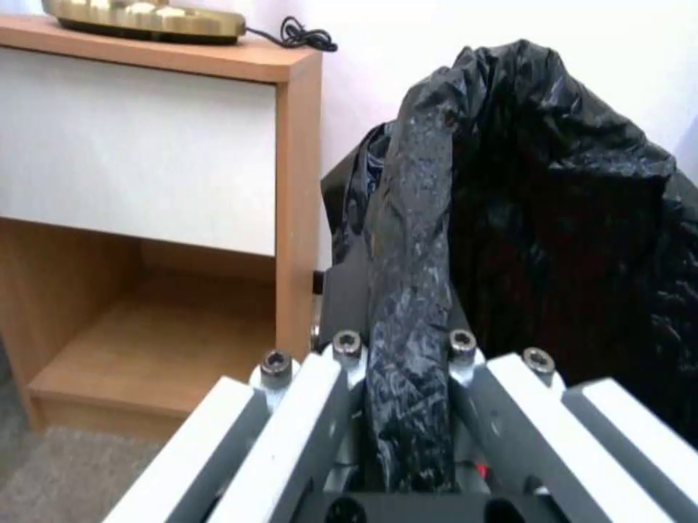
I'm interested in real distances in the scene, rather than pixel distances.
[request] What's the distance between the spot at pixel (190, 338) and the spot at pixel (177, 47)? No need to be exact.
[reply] 384 mm
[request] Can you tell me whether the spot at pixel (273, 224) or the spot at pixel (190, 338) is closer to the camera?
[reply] the spot at pixel (273, 224)
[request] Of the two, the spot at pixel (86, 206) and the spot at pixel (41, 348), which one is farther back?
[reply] the spot at pixel (41, 348)
